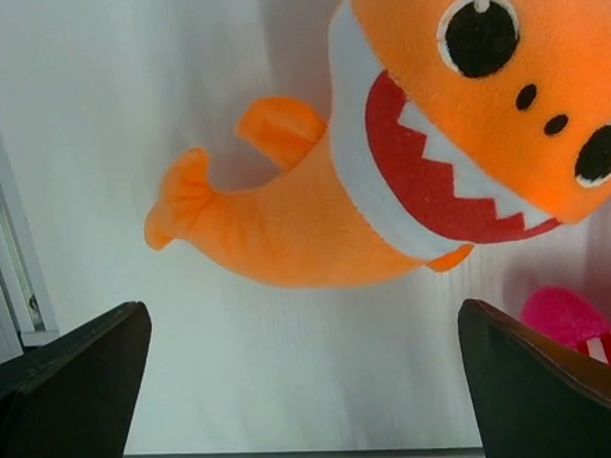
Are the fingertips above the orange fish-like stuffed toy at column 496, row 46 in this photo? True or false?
false

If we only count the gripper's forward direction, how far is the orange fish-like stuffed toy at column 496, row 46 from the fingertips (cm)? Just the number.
6.5

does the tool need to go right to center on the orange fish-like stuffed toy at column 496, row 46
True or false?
true

